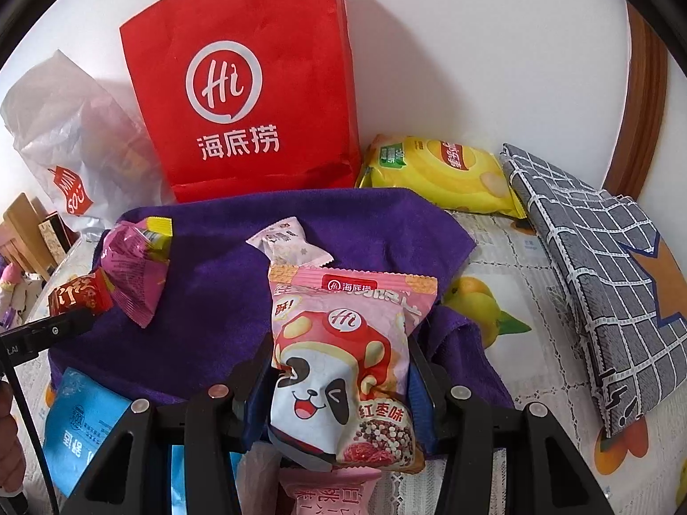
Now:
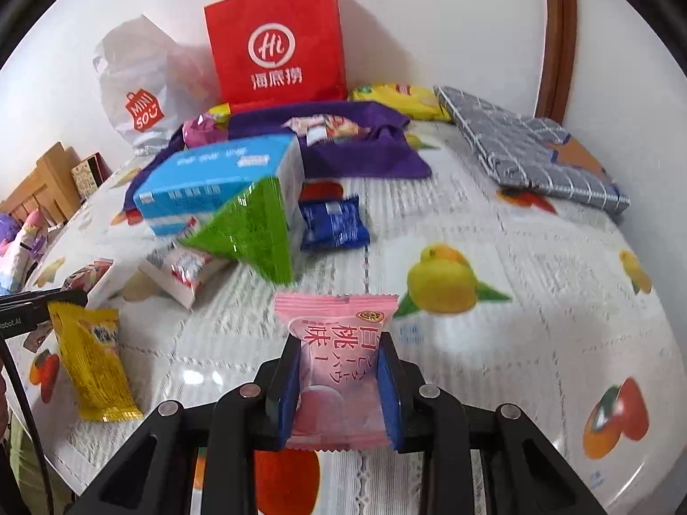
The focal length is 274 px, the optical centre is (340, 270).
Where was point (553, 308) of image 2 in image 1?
out of view
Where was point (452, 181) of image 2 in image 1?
hidden
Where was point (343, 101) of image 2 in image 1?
[354, 189]
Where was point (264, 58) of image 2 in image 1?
[213, 107]
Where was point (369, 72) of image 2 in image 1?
[395, 118]
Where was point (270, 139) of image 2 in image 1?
hidden
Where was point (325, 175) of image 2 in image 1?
hidden
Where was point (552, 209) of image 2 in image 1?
[645, 438]
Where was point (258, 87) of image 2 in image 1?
[210, 157]
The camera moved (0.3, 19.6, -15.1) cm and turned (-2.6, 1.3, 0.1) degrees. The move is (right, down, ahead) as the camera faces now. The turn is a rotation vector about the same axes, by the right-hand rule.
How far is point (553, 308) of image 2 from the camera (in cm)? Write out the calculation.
Match in image 1: out of view, so can't triangulate
Depth ≈ 15.4 cm
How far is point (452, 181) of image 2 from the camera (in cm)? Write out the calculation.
Match in image 1: hidden, so can't triangulate
Depth ≈ 26.5 cm
